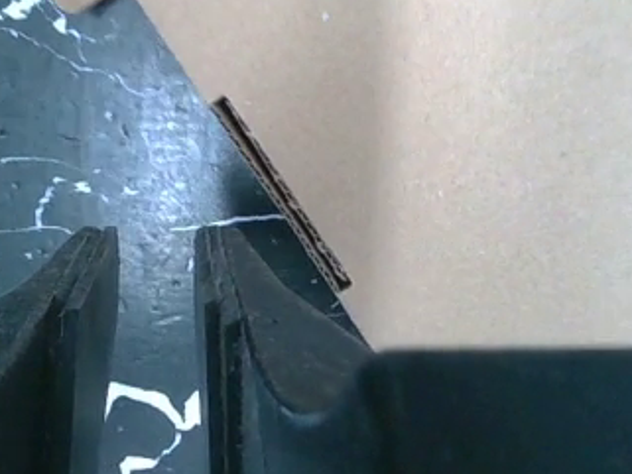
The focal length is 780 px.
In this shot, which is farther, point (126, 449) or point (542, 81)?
point (126, 449)

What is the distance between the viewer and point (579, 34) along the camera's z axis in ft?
0.523

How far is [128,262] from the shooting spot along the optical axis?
209 millimetres

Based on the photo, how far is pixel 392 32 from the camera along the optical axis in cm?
16.1

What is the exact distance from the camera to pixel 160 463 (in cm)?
21.9

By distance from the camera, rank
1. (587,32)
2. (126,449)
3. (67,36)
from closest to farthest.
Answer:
(587,32) < (67,36) < (126,449)

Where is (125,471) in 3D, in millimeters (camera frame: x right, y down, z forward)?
(-54, 66, 221)

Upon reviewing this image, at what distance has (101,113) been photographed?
0.201 m

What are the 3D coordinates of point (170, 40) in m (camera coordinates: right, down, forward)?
(-0.032, -0.043, 0.164)

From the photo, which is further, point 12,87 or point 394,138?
point 12,87

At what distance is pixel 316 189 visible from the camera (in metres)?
0.169

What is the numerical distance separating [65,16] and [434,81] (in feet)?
0.330

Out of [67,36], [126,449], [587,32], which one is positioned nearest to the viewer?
[587,32]

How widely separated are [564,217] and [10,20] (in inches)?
5.77

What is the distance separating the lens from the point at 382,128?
0.542ft

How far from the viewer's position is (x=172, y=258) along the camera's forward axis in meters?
0.207

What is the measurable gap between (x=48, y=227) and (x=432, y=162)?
4.23 inches

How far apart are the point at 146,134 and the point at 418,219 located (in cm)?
7.7

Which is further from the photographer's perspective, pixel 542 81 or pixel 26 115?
pixel 26 115

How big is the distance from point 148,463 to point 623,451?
0.202 metres

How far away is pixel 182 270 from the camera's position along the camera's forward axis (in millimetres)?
208

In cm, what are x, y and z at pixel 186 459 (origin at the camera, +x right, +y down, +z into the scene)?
(-3.6, 6.1, 21.8)

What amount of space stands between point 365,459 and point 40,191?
17.9cm
